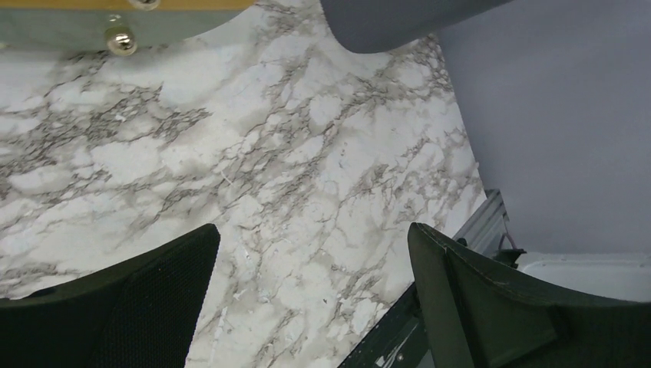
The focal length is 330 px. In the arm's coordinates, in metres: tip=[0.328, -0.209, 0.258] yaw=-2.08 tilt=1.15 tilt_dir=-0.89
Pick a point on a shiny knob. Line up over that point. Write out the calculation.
Shiny knob: pixel (120, 40)
Going straight down, the gripper lands at: (164, 232)
Offset right in the picture ≈ -0.059 m
Offset up in the picture ≈ 0.156 m
Picture right, in the arm's axes = (cos(yaw), sin(yaw)) = (cos(-2.08), sin(-2.08)) = (-0.487, -0.873)
Picture up, in the arm's axes = (-sin(yaw), cos(yaw)) = (0.873, -0.487)
Move = offset right · picture right + offset up · picture up = -0.059 · (-0.487, -0.873) + 0.156 · (0.873, -0.487) = (0.165, -0.024) m
New position = tip + move = (0.328, -0.209) + (0.165, -0.024) = (0.493, -0.233) m
Length of the move = √(0.165² + (-0.024)²) = 0.167 m
Lined up before moving (within 0.02 m)? 0.167 ≥ 0.02, so no
